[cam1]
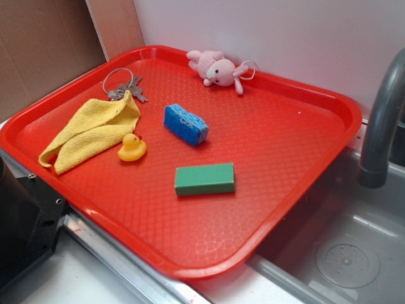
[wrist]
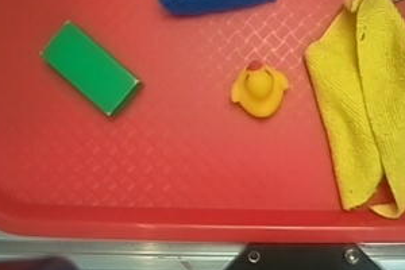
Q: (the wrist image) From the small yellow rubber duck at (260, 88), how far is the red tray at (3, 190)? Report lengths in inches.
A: About 7.2 inches.
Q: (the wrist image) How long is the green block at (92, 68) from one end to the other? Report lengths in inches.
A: About 2.4 inches.
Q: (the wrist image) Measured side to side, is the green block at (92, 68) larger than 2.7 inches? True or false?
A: False.
